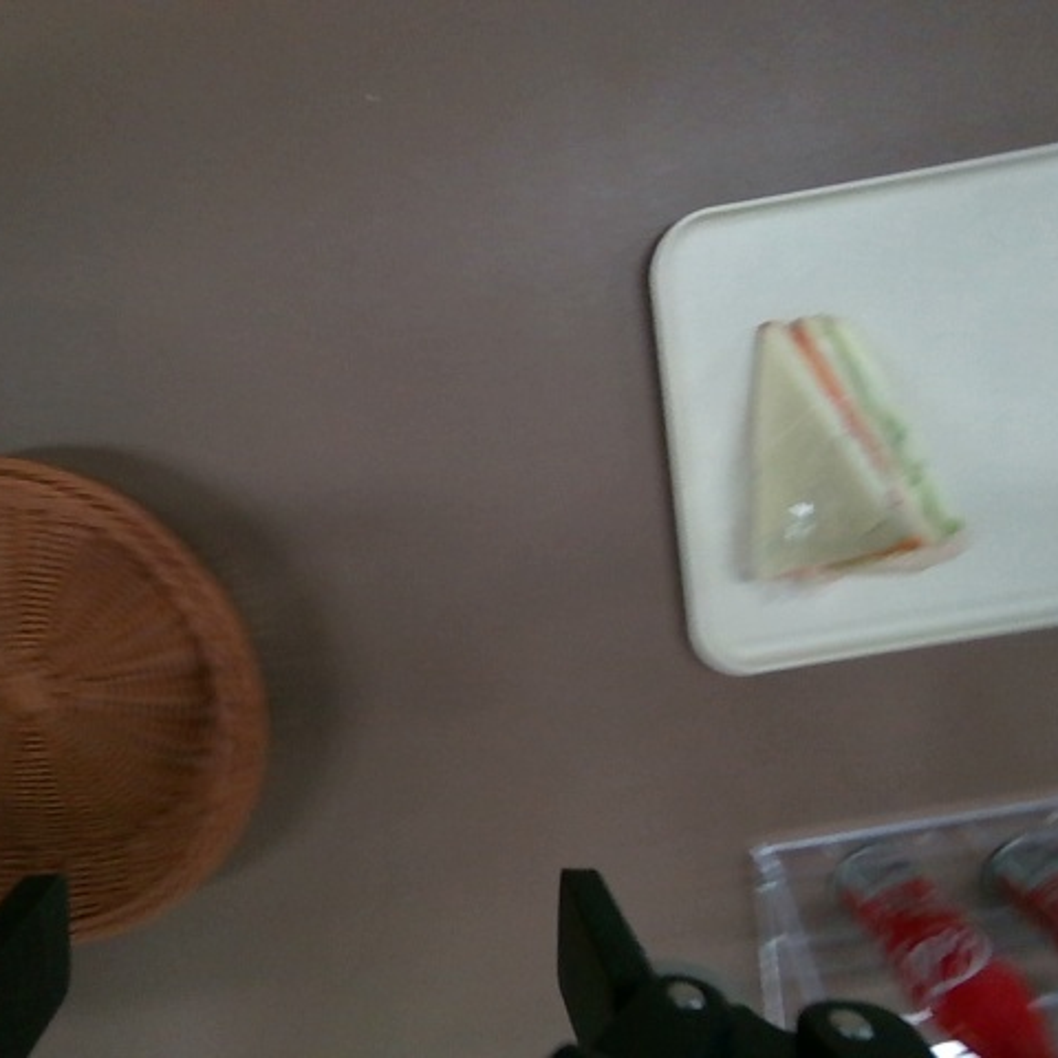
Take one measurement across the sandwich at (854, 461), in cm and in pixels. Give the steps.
Actual size ≈ 13.6 cm
Endpoints: (854, 333), (854, 571)
Size in pixels = 571 − 333 = 238 px
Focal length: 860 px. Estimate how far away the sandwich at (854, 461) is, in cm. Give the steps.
Distance from the camera = focal length × actual size / size in pixels = 860 × 13.6 / 238 = 49.1 cm
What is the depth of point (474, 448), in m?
0.498
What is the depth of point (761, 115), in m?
0.460
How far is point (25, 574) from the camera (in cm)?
50.1
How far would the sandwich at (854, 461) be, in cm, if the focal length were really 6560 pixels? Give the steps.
Distance from the camera = focal length × actual size / size in pixels = 6560 × 13.6 / 238 = 374.9 cm
